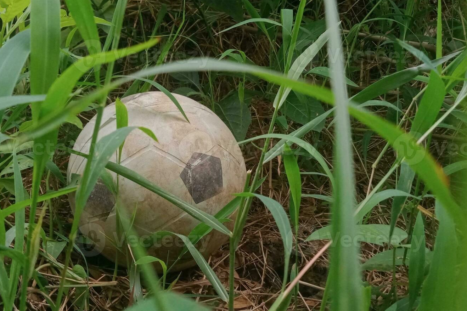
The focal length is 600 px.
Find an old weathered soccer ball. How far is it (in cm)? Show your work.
Position in the image: (168, 168)
Opposite edges: (105, 256), (209, 111)
Apparent span = √((209 − 105)² + (256 − 111)²) = 178 px
Physical span ≈ 21.8 cm
Depth = focal length × physical span / apparent span = 600 × 21.8 / 178 = 73.5 cm
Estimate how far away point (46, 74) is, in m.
0.362
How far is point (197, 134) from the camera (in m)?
0.760
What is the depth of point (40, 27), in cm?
36.3
